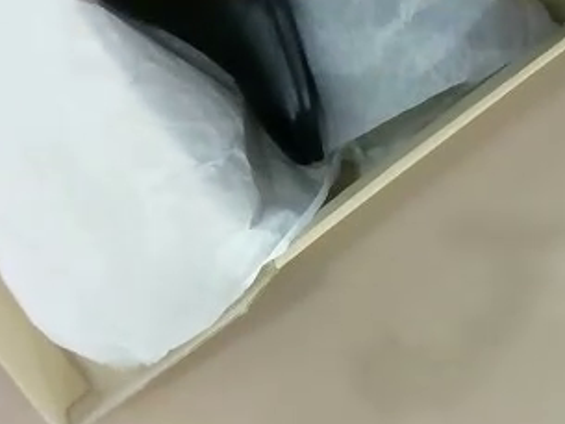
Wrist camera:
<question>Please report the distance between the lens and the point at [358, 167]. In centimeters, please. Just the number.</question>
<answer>37.7</answer>
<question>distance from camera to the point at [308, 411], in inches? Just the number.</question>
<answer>17.2</answer>
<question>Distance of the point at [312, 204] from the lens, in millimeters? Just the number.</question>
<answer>325</answer>
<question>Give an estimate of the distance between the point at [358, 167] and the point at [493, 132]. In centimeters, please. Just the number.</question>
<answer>9.9</answer>
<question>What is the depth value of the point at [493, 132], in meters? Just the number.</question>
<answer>0.410</answer>
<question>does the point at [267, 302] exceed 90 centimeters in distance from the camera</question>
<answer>Nope</answer>
